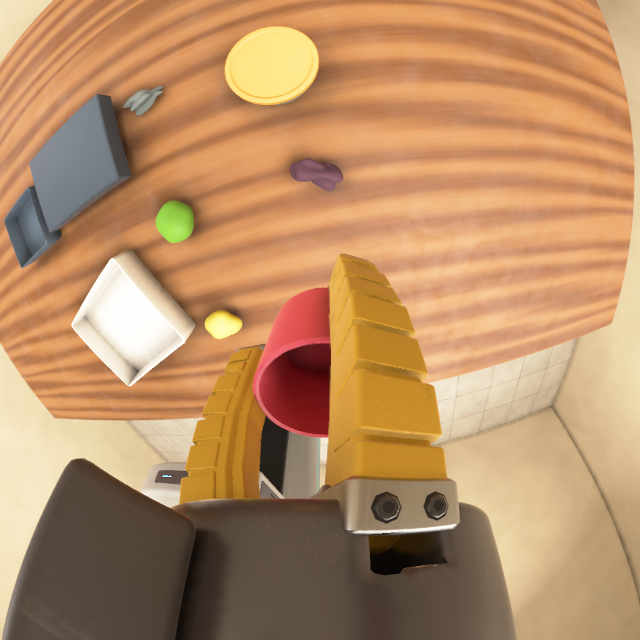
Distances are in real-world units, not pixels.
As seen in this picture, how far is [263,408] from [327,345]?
53mm

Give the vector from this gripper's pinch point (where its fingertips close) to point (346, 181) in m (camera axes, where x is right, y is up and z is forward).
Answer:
(0.028, 0.174, 0.149)

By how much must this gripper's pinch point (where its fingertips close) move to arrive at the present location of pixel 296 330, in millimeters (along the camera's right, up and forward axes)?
(-11, 10, -37)

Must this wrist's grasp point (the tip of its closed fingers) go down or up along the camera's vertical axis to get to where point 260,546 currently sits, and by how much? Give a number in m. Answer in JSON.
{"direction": "down", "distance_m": 0.017}

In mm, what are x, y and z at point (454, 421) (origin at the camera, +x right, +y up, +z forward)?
(985, -744, 1764)

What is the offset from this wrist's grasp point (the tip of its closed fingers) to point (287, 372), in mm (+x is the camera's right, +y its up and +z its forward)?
(-20, -15, 7)

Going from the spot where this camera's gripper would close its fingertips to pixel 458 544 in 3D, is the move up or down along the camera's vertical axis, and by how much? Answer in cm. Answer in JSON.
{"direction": "down", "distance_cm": 2.1}

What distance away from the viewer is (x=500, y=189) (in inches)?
11.01

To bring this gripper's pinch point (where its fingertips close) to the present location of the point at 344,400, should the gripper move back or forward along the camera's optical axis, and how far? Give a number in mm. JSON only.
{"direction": "back", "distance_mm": 88}

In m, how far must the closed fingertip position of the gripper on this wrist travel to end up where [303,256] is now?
0.22

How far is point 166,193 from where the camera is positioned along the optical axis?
0.957 ft

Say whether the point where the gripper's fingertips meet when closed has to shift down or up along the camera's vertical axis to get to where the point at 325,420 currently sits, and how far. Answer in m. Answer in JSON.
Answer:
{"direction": "down", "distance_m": 0.036}

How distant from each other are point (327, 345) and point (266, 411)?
0.171 feet

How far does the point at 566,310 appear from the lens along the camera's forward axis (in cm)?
36.8

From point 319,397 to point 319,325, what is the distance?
5.8 centimetres

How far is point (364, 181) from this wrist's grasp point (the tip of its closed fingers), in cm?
23.4

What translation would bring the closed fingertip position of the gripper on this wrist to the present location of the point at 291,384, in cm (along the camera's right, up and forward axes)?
(-1.8, -2.0, 0.3)

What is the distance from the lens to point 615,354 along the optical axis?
981 millimetres

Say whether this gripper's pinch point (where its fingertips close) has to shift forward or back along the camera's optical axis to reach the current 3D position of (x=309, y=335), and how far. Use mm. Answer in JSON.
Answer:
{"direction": "back", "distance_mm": 43}

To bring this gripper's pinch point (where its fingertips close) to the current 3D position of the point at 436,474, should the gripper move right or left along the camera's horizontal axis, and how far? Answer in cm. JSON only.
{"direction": "right", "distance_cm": 1.7}
